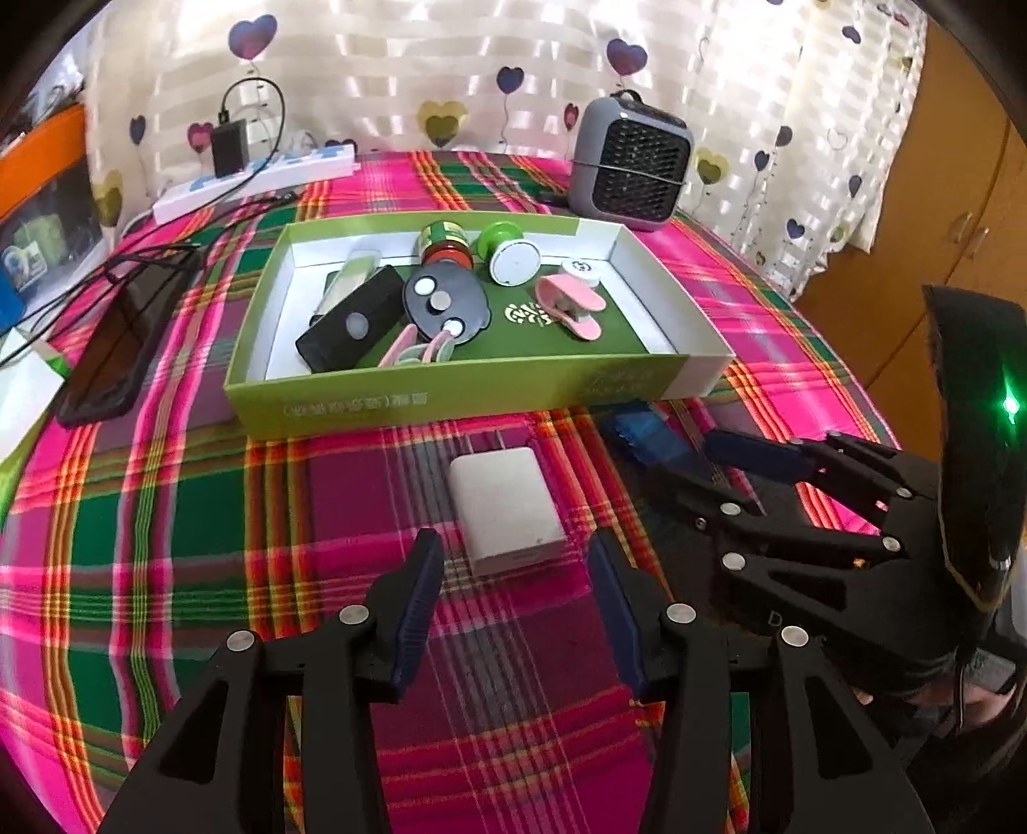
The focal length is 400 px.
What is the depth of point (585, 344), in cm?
21.6
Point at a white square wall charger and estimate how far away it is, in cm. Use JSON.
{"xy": [508, 516], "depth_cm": 13.0}
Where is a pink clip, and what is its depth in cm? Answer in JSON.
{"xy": [565, 296], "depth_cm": 20.9}
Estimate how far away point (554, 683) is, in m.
0.114
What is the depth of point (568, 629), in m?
0.126
